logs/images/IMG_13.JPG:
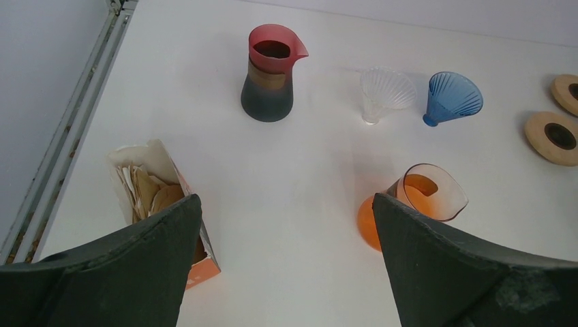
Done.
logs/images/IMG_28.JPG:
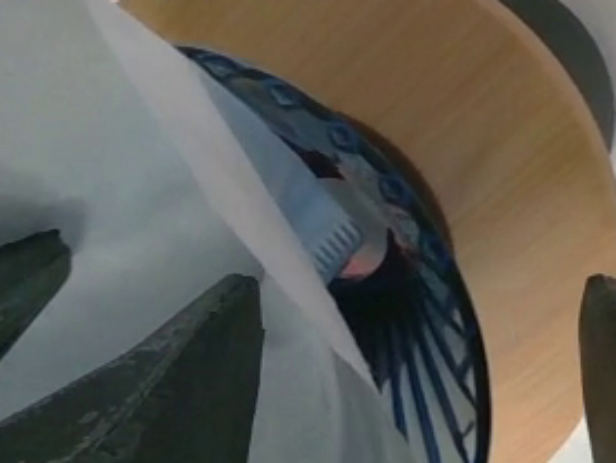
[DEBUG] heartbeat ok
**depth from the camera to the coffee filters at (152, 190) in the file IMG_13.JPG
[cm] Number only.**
32.4

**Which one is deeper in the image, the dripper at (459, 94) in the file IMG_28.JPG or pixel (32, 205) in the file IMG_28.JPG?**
dripper at (459, 94) in the file IMG_28.JPG

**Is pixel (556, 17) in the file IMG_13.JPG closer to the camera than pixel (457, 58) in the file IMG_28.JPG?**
No

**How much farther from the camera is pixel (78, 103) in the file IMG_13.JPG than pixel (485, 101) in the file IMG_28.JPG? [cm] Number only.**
32.6

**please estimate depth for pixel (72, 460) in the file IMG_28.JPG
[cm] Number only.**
8.3

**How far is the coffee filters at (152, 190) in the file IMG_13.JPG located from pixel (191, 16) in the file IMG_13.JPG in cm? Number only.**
42.2

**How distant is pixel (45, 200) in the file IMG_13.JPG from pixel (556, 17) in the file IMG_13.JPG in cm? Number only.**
108.1

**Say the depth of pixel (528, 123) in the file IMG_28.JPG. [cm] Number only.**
16.1

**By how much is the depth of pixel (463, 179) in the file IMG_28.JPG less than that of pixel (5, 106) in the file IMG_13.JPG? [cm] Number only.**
20.8

